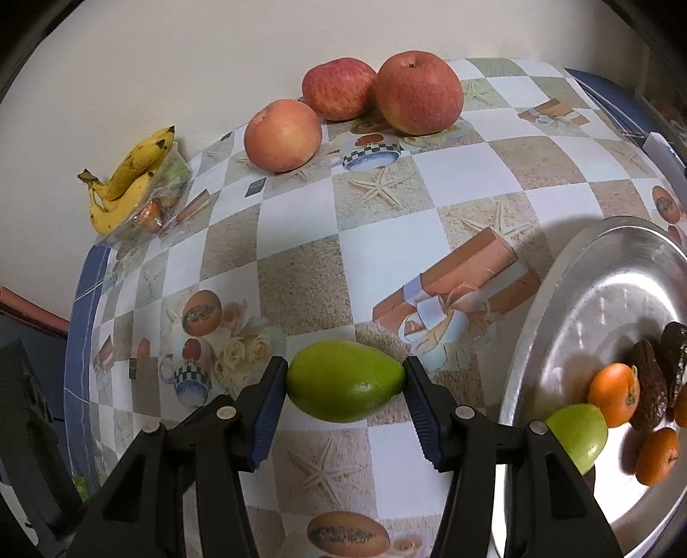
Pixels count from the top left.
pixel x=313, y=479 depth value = 13 centimetres
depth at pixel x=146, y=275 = 26 centimetres
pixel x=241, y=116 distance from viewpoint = 29 centimetres
